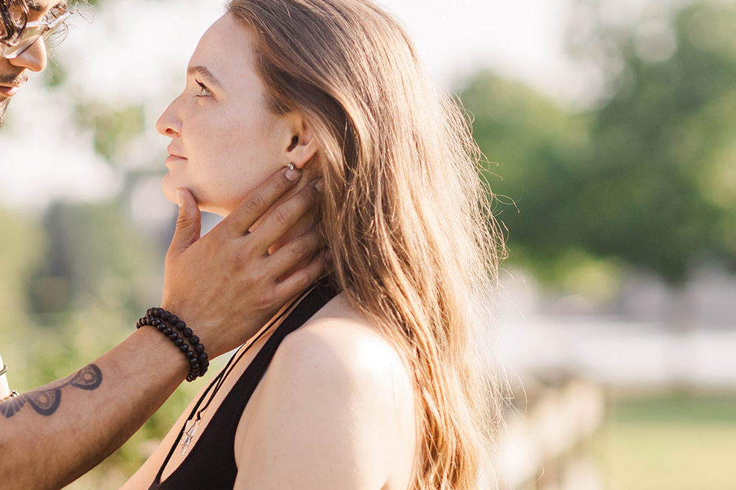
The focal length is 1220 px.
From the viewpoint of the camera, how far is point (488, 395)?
8.72 feet

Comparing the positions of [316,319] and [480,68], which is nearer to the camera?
[316,319]

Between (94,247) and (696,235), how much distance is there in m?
34.6

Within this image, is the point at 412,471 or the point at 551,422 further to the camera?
the point at 551,422

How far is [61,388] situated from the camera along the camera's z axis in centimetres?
187

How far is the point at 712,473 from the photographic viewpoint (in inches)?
716

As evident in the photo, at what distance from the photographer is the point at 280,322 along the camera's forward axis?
220 cm

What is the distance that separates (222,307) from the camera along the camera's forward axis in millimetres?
2052

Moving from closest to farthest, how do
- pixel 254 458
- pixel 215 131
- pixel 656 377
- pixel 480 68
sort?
pixel 254 458
pixel 215 131
pixel 656 377
pixel 480 68

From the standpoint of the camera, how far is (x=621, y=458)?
792 inches

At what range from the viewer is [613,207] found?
137 feet

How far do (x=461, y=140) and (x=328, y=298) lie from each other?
646 mm

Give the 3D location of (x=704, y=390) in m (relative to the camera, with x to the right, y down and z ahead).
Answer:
(9.13, 4.00, 34.23)

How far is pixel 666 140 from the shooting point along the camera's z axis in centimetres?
4192

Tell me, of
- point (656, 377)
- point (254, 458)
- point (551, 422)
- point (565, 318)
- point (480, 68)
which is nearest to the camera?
point (254, 458)

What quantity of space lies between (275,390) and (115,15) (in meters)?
5.09

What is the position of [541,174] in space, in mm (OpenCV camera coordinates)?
(5931, -2402, 43184)

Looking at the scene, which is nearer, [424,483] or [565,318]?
[424,483]

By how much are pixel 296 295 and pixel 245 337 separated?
149 millimetres

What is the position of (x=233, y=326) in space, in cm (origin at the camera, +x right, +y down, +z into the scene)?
(-23, 14, 205)

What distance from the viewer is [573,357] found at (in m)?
40.0

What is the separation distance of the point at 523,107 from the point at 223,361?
44466 millimetres

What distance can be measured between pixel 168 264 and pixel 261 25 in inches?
19.7
